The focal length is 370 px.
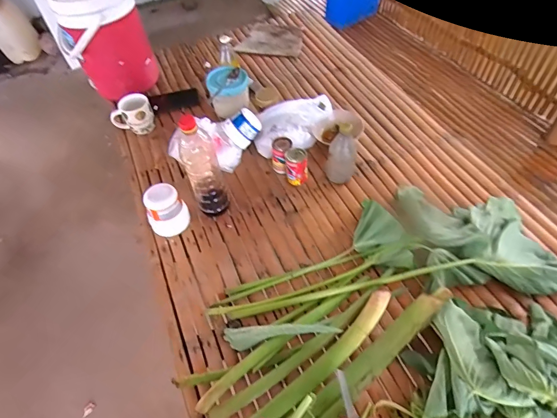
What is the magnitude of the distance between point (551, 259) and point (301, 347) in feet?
1.84

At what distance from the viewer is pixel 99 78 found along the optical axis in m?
1.14

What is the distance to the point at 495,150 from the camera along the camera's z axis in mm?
1528

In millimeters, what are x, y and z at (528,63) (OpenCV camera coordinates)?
(1038, -603, 1555)

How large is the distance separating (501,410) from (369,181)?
0.55 metres

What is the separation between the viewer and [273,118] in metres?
1.03

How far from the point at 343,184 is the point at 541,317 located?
1.621 ft

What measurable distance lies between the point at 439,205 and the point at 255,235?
1.460ft

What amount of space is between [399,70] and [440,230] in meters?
1.49

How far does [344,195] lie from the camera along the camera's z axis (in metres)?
0.94

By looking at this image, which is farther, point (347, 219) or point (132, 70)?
point (132, 70)

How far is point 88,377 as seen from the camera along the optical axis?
4.849ft

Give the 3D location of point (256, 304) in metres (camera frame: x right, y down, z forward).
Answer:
(-0.045, 0.198, 0.774)

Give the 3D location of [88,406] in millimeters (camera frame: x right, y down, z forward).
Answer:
(-715, 743, 1407)

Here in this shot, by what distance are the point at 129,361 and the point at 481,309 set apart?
130.7cm

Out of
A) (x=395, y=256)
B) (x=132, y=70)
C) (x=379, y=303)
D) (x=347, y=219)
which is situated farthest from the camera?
(x=132, y=70)

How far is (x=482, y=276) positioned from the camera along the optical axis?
0.76m

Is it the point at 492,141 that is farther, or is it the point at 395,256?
the point at 492,141

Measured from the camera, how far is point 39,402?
4.754ft

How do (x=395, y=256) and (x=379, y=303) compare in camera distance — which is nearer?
(x=379, y=303)

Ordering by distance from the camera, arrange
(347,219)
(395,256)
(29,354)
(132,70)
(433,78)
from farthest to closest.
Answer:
(433,78), (29,354), (132,70), (347,219), (395,256)

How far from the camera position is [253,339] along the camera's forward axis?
0.72m

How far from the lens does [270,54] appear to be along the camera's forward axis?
1.34 meters
